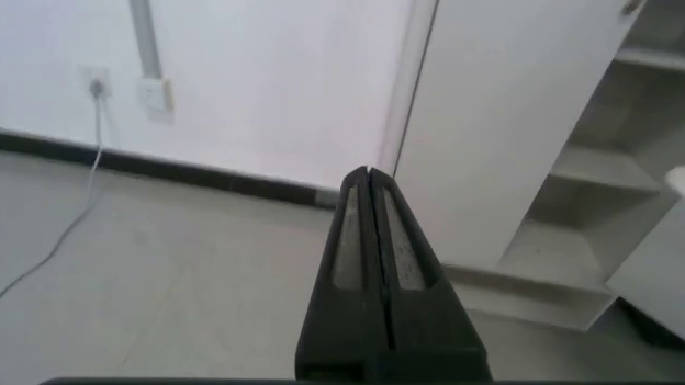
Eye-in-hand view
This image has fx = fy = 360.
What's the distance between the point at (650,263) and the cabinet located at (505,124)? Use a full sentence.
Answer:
Measured in 3D, the distance from the point at (650,263) to the cabinet located at (505,124) is 34.7cm.
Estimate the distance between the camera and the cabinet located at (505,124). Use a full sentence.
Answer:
The image puts the cabinet located at (505,124) at a depth of 47.6cm.
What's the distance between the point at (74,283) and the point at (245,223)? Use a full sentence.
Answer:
A straight line from the point at (74,283) to the point at (245,223) would be 32.9cm long.
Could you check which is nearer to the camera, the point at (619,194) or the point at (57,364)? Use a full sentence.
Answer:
In the comparison between the point at (619,194) and the point at (57,364), the closer to the camera is the point at (57,364).
